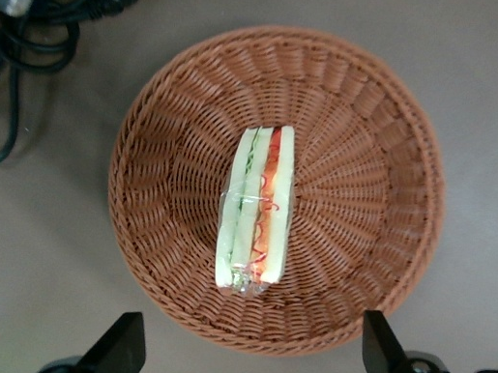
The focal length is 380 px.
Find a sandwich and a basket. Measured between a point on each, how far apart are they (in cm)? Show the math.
Sandwich: at (253, 209), depth ≈ 29.0 cm
Basket: at (377, 102), depth ≈ 33.1 cm
Gap across the image ≈ 13.9 cm
Depth gap = 33.1 - 29.0 = 4.1 cm
Straight-line distance = √(gap across the image² + depth gap²) = √(13.9² + 4.1²) = 14.5 cm
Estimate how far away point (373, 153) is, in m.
0.360
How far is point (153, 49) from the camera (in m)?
0.360
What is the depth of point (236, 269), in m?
0.265
